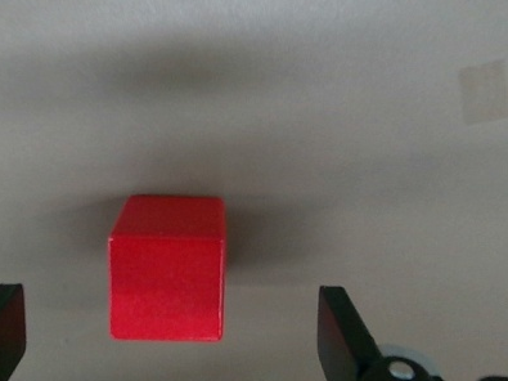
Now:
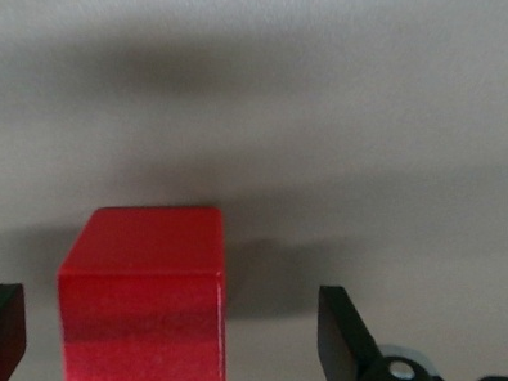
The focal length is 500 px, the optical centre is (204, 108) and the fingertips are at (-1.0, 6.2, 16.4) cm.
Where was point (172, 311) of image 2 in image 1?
[188, 266]
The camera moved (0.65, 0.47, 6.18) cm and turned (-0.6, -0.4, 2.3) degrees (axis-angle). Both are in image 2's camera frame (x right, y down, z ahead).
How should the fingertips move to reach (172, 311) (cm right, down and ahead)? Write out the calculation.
Match in image 1: (188, 266)
Lens distortion: small
Without the rotation = (188, 266) rotated by (0.6, 0.4, -2.3) degrees = (198, 261)
Shift in y = 261 - 311 = -50 px
Pixels from centre = 261 - 108 = 153 px
Depth = (focal length * move down - pixels from centre * move ahead) / shift = (500 * 0.47 - 153 * 6.18) / (-50) = (235 - 945.54) / (-50) = -710.54 / (-50) = 14.2 cm
Right of the camera = (x - centre x) * depth / focal length = (172 - 204) * 14.2 / 500 = -0.9 cm
Down from the camera = (y - centre y) * depth / focal length = (311 - 108) * 14.2 / 500 = 5.8 cm
From the fingertips = (right, down, depth) - fingertips = (-0.9, 5.8, 14.2) - (-1.0, 6.2, 16.4) = (0.1, -0.4, -2.2) cm
Between the fingers? yes
